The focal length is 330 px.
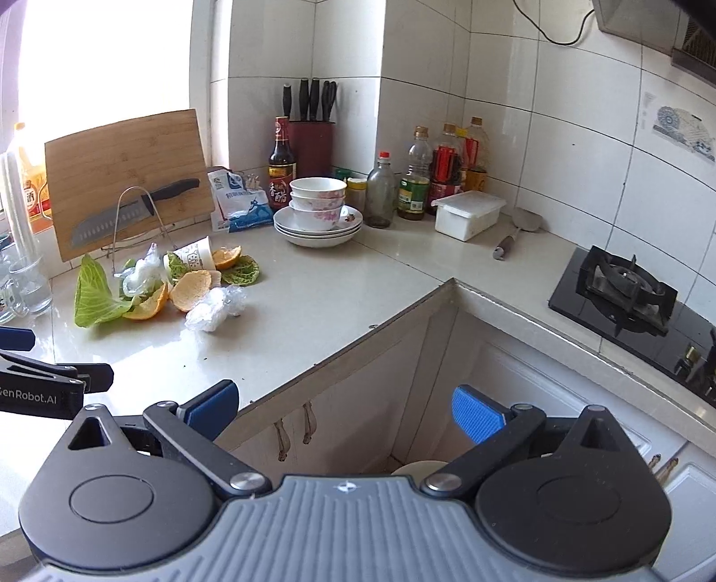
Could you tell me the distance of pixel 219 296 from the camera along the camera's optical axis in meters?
0.41

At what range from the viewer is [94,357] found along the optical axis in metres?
0.35

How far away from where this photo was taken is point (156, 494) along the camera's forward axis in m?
0.05

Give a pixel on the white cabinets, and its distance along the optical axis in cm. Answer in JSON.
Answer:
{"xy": [559, 403], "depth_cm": 54.2}

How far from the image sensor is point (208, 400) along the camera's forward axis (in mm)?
102

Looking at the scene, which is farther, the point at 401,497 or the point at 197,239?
the point at 197,239

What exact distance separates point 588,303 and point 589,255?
7.36 inches

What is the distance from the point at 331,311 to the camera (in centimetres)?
47.5

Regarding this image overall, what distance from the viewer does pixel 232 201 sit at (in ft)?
2.26

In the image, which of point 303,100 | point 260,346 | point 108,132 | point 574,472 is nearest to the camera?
point 574,472

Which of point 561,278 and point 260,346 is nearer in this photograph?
point 260,346

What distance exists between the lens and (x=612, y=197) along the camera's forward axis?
26.98 inches

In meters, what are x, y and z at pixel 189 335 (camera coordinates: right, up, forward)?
(-0.212, -0.038, 0.410)

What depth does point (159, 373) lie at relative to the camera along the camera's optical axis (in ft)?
1.14

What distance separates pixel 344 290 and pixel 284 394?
0.21 metres

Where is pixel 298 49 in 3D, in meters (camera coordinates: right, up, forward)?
(-0.131, 0.687, 0.686)

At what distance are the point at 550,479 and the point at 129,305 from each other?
1.634 feet

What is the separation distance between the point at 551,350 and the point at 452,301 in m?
0.21
